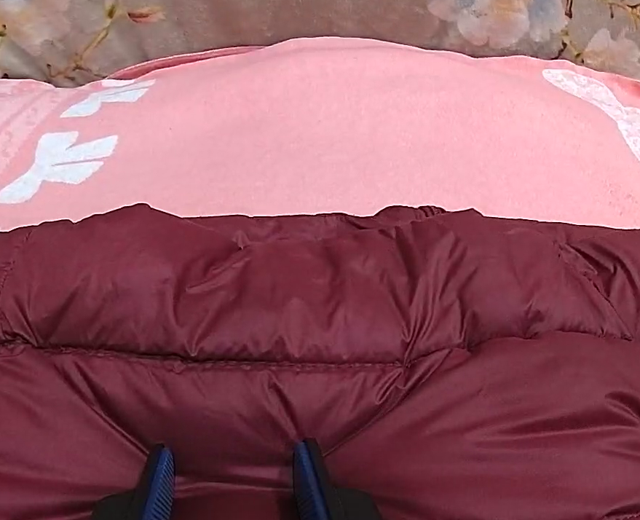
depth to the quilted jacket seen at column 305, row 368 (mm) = 122
